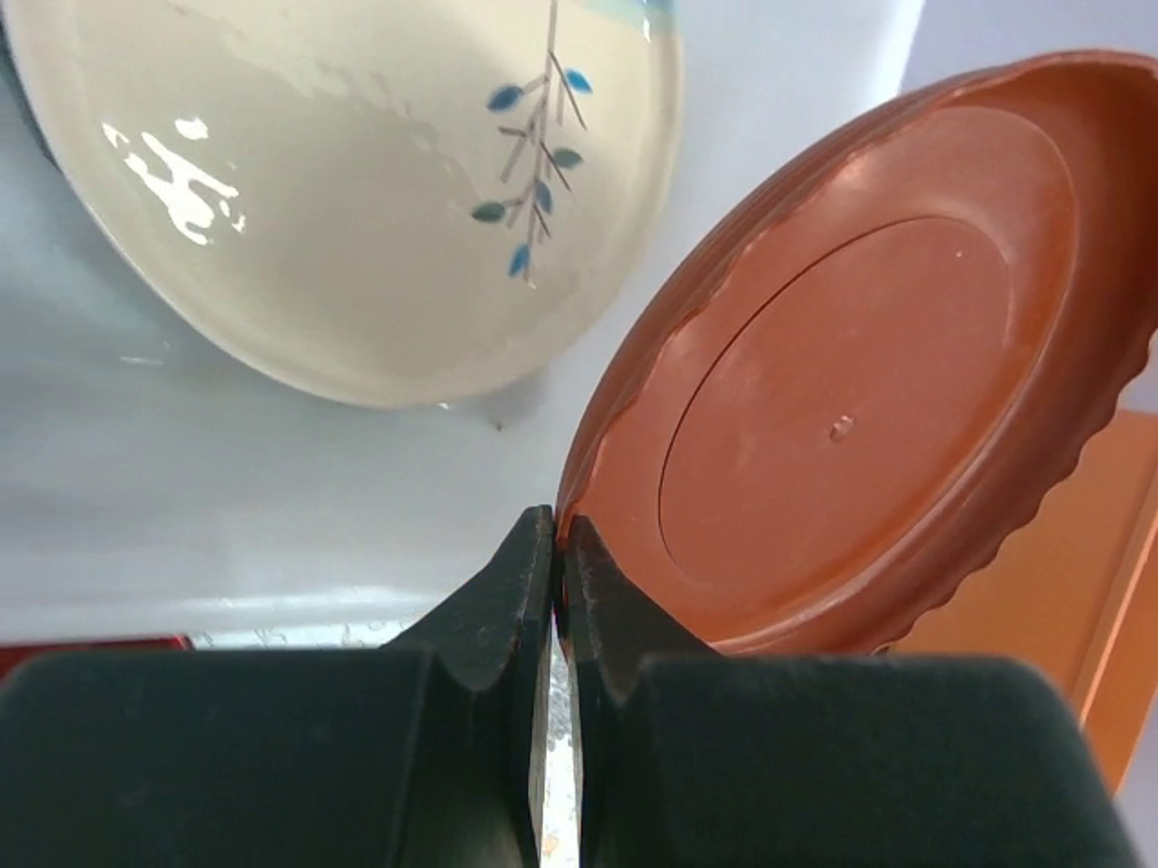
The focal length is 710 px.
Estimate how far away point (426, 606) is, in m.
0.18
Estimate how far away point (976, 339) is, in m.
0.18
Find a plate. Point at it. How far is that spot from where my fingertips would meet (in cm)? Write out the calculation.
Where the fingertips would meet: at (558, 526), depth ≈ 14.9 cm
Plate: at (391, 198), depth ≈ 21.7 cm
Forward = object depth − fingertip depth = 21.7 − 14.9 = 6.8 cm
Right of the fingertips ≈ -5.2 cm
Down from the fingertips ≈ -9.2 cm
Distance = √(forward² + right² + down²) = √(6.8² + (-5.2)² + (-9.2)²) = 12.6 cm
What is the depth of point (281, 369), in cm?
20.3
